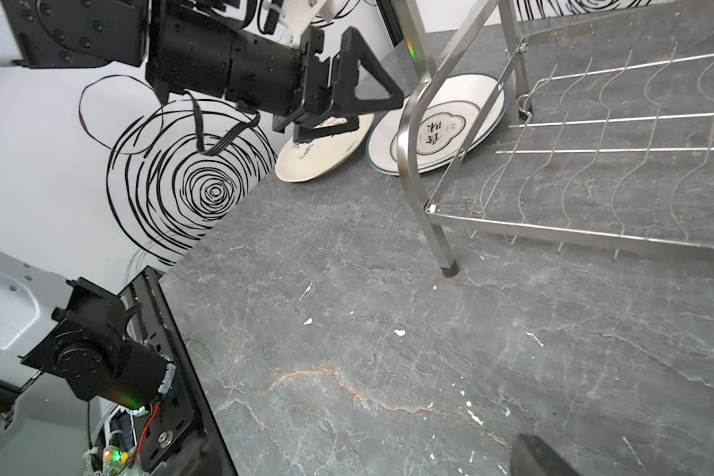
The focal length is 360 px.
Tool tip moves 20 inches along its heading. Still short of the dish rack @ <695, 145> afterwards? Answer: no
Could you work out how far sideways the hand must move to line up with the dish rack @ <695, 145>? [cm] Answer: right: 29.5 centimetres
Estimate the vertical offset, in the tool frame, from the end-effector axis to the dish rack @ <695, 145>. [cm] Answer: up: 2.5 centimetres
